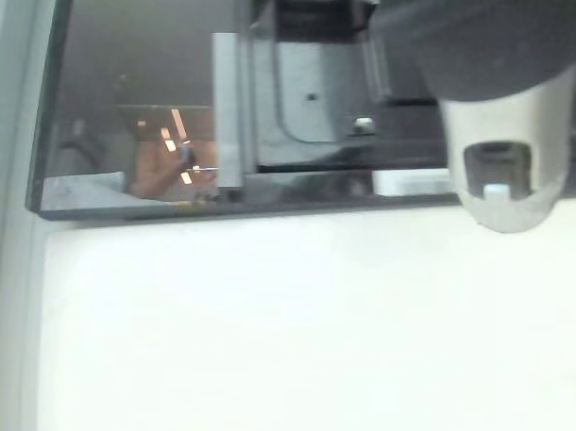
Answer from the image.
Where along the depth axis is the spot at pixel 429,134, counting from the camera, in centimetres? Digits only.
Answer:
16.0
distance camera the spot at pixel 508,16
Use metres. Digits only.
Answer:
0.057
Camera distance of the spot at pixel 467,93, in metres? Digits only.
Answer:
0.073
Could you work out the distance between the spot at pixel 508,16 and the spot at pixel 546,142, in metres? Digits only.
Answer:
0.078
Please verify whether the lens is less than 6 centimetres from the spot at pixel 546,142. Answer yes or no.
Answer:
No.
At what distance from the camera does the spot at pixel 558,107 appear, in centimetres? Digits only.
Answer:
10.5
